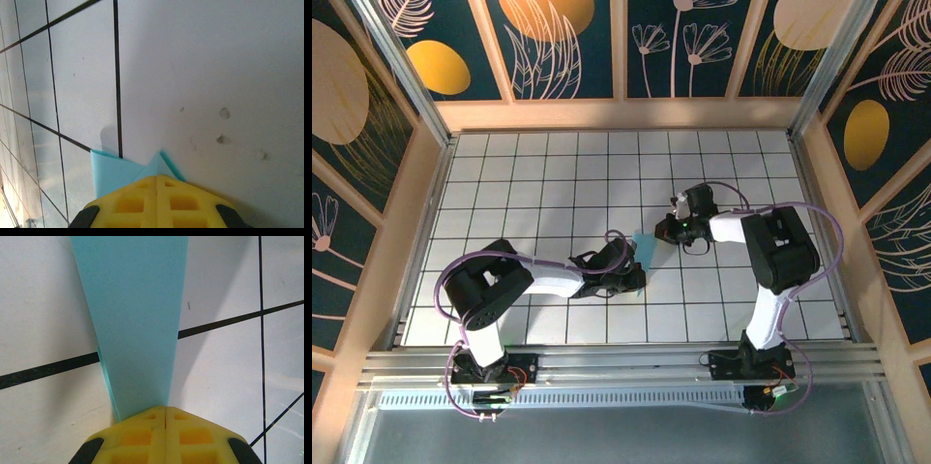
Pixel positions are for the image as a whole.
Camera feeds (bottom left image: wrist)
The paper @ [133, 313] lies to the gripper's left.
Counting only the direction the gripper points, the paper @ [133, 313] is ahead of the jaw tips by 0.3 inches.
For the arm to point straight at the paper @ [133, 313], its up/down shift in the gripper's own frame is 1.9 inches up.
